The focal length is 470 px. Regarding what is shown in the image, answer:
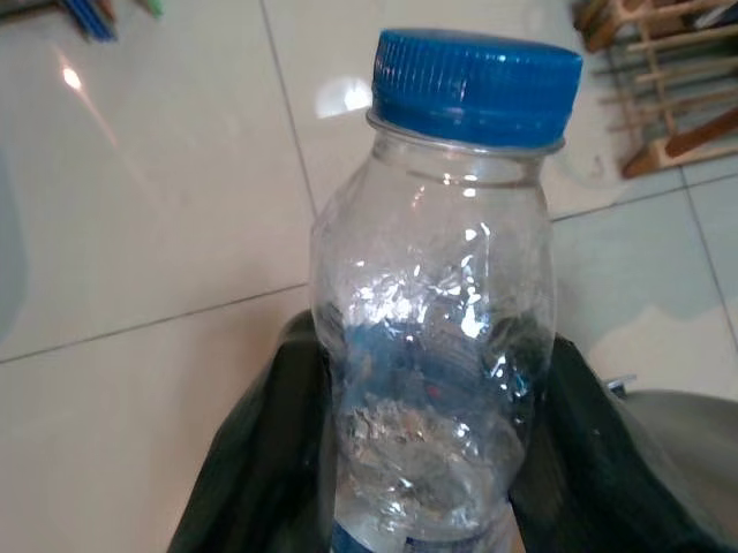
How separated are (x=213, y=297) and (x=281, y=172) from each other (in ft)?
0.660

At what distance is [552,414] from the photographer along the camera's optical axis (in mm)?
68

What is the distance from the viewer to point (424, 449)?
2.98 inches

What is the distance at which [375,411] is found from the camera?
0.076 m

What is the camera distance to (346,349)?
0.076 m

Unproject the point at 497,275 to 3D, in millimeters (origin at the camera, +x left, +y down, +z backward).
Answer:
(-19, 0, -71)

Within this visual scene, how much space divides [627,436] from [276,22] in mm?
769

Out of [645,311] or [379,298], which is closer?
[379,298]

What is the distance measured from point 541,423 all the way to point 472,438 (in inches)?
0.42

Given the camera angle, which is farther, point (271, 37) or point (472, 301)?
point (271, 37)

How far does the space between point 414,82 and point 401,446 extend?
5.6 centimetres

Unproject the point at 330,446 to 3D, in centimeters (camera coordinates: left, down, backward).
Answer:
(0.7, 2.6, -7.4)

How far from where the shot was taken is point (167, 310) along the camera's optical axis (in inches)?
25.42

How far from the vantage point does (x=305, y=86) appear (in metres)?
0.685

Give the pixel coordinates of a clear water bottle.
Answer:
[444,334]

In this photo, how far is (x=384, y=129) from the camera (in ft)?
0.230

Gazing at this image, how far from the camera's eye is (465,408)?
7.2cm

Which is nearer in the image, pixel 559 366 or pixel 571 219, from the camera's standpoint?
pixel 559 366

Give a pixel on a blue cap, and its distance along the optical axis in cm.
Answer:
(479, 72), 6.1 cm
